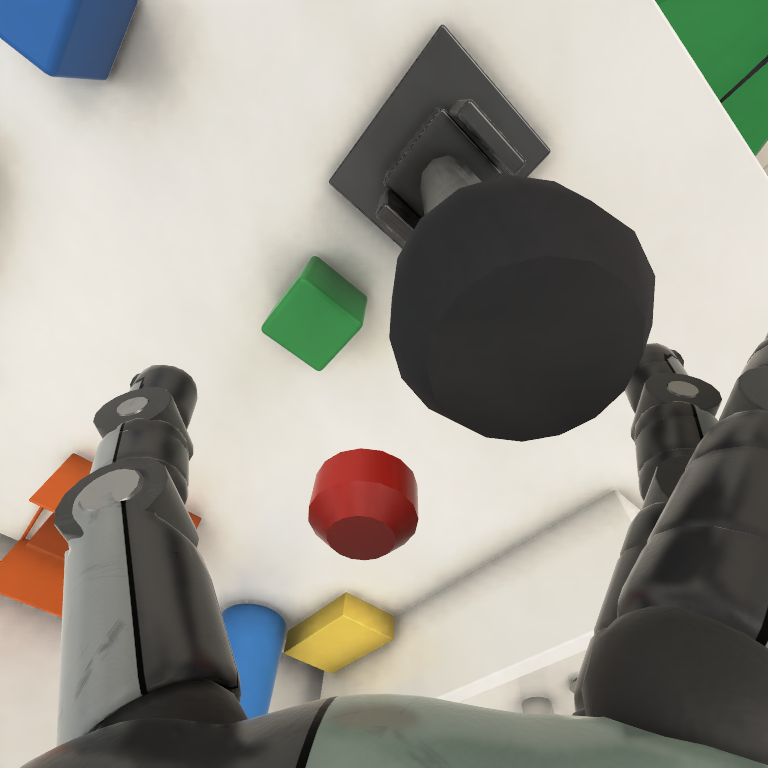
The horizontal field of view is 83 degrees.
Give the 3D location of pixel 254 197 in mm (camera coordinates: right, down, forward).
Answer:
(-86, -123, 285)

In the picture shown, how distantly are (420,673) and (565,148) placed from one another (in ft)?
1.676

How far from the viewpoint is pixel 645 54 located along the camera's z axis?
0.775ft

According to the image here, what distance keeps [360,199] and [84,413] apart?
320 mm

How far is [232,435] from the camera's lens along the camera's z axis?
0.400 meters

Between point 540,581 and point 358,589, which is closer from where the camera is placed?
point 540,581

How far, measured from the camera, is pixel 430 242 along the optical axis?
66 millimetres

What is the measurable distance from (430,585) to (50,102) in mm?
550

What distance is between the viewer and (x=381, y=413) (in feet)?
1.242

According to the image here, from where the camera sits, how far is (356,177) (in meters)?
0.262

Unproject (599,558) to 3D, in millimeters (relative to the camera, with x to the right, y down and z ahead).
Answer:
(194, 157, 388)

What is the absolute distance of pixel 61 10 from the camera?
0.646 ft

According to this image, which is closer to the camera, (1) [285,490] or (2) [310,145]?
(2) [310,145]

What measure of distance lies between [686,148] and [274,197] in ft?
0.842

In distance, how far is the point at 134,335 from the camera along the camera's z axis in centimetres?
34.6

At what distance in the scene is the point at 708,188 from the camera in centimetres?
27.1

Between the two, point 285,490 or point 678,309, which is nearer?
point 678,309

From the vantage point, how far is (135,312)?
334mm

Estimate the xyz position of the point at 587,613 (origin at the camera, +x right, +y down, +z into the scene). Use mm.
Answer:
(174, 197, 369)

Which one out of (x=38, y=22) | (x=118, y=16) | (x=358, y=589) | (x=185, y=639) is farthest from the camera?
(x=358, y=589)

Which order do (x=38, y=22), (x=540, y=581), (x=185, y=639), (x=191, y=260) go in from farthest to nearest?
(x=540, y=581), (x=191, y=260), (x=38, y=22), (x=185, y=639)

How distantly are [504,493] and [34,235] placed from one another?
0.442 metres

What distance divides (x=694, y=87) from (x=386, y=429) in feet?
1.009
